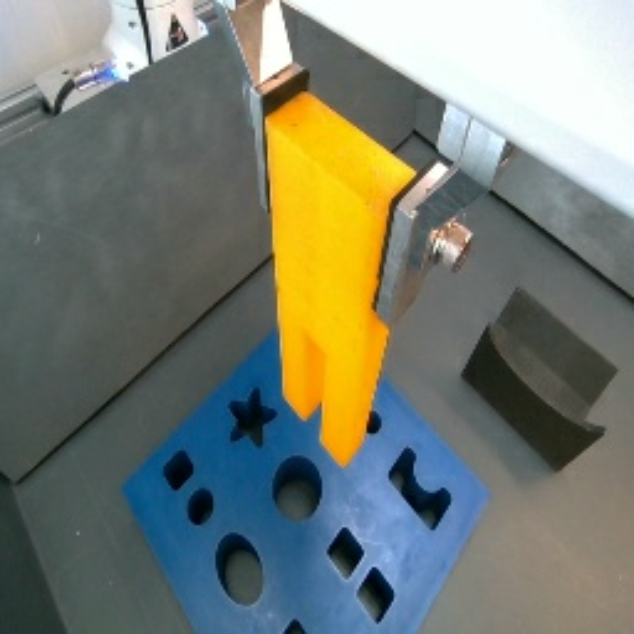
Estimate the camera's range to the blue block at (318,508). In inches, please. 12.9 in.
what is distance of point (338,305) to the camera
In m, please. 0.154 m.
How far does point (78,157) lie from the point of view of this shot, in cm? 38.4 cm.
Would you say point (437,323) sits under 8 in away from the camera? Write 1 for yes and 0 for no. 0
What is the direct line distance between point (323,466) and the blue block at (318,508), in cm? 2.8 cm.
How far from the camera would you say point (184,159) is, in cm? 43.8 cm.
